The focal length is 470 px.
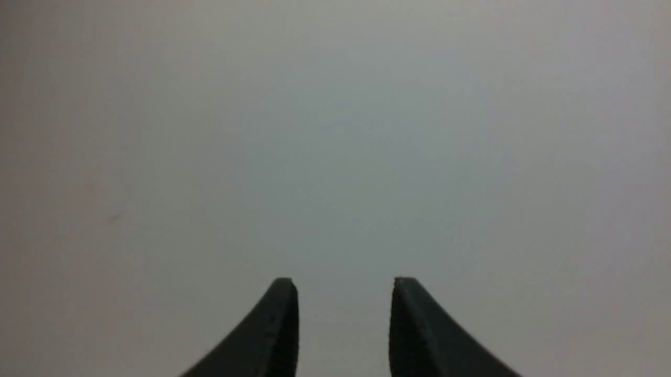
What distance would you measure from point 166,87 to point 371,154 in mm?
199

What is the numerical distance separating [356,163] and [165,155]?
6.87 inches

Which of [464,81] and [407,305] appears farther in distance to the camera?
[464,81]

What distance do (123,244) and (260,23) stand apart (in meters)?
0.236

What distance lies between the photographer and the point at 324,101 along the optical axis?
0.421 metres

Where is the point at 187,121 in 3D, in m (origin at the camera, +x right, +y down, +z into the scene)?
(-0.137, -0.067, 0.433)

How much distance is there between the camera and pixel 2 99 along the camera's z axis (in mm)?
451

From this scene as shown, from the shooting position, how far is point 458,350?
8.2 centimetres

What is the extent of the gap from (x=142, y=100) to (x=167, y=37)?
0.206 feet

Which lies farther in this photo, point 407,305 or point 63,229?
point 63,229

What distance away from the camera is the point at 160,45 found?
440mm

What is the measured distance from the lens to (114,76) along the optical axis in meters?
0.442

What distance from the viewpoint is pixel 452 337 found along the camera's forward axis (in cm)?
8.7

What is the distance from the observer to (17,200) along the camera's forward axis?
17.49 inches

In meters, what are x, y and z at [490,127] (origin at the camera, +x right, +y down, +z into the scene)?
(0.130, -0.057, 0.406)

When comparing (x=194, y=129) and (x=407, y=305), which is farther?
(x=194, y=129)

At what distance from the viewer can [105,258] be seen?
0.431 metres

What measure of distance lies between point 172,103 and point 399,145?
8.28 inches

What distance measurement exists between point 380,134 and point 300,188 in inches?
3.33

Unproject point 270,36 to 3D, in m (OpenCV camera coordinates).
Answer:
(-0.061, -0.144, 0.430)

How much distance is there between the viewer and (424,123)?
41.1cm
